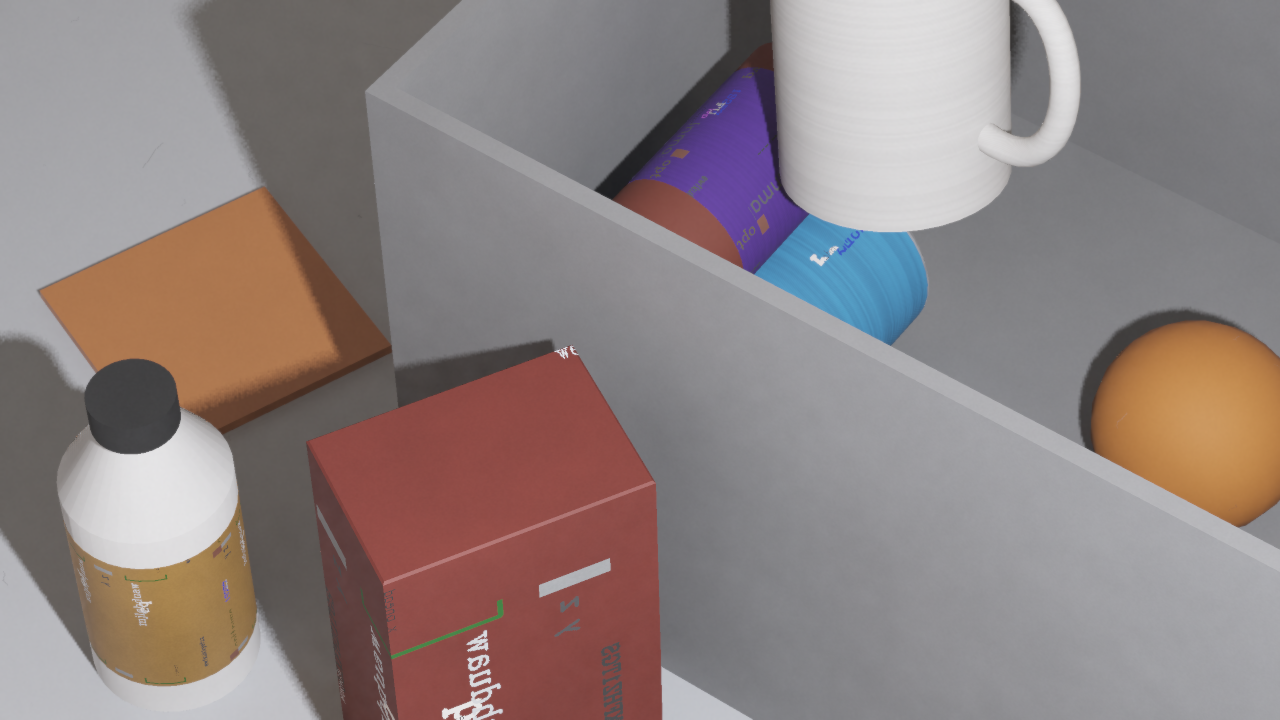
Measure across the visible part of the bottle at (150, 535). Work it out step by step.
Real size ≈ 5.8 cm
Edges: (70, 549), (242, 520)
Apparent size = sqrt((242 - 70)^2 + (549 - 520)^2) = 174 px
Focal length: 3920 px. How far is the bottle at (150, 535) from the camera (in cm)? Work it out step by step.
Depth = focal length * real size / apparent size = 3920 * 5.8 / 174 = 130.7 cm
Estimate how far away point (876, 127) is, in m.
1.282
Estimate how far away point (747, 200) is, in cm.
134.2
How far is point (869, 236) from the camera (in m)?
1.398
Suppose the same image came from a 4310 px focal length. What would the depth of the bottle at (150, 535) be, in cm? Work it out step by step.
Depth = focal length * real size / apparent size = 4310 * 5.8 / 174 = 143.7 cm
